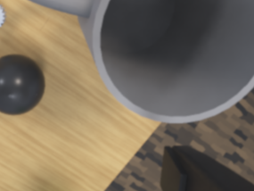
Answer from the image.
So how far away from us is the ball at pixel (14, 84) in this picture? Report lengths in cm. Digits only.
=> 18.9
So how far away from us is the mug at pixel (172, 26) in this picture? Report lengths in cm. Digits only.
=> 22.9
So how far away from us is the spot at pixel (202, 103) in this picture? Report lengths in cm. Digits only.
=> 14.9
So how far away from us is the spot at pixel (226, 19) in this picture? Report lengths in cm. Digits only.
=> 16.5
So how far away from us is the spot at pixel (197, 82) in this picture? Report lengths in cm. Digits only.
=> 16.6
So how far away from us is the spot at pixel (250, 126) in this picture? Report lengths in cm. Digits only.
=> 144.0
